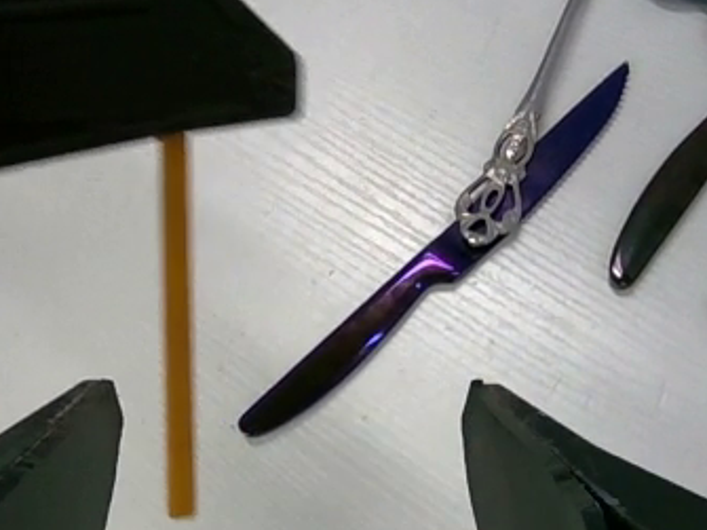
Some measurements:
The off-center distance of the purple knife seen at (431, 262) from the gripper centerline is 56 millimeters right.
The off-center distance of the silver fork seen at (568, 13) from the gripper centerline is 115 millimeters right.
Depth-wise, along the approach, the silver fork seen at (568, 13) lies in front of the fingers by 228 millimeters.
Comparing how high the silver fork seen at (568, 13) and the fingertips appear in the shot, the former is higher.
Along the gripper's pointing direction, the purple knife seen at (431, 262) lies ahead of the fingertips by 140 millimeters.
